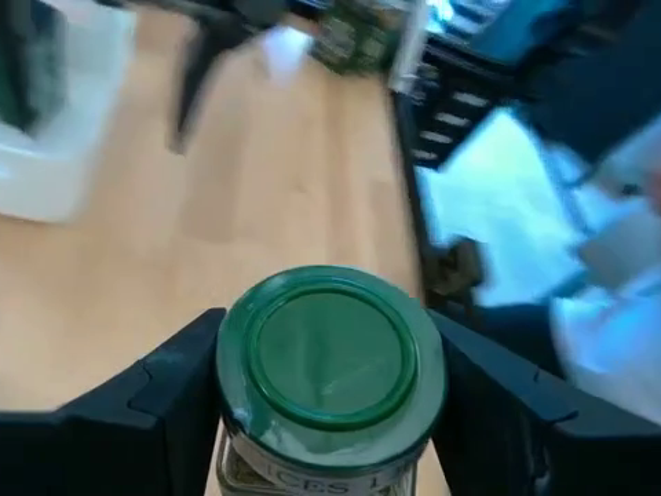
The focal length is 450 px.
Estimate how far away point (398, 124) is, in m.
0.57
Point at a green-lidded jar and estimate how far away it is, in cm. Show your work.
Pixel: (331, 374)
Endpoints: (219, 380), (445, 380)
Apparent size = 445 − 219 = 226 px
True size ≈ 4.0 cm
Distance from the camera = focal length × true size / apparent size = 450 × 4.0 / 226 = 8.0 cm
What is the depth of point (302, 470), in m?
0.07
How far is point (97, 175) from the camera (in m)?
0.37
